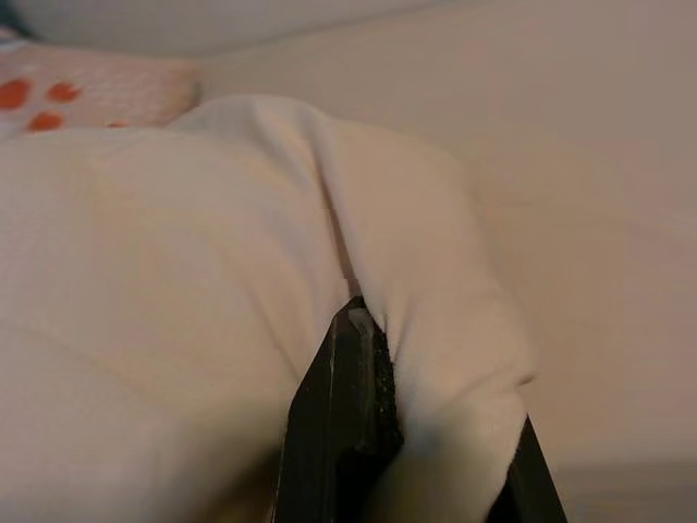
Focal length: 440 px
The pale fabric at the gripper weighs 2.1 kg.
Operator: Say the depth of point (438, 284).
Robot: 8.4 cm
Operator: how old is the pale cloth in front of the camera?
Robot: can't tell from a photo
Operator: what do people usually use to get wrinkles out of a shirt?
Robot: an iron or a steamer
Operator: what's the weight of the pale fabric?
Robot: 2.1 kg
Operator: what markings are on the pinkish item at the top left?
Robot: It has orange-red spots on it.
Operator: How far is point (249, 417) from where the picture was taken?
Robot: 7.6 cm
Operator: Find the distance between the spot near (197, 272) and the camera.
Robot: 10.1 cm
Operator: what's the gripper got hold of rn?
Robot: pale, off-white fabric
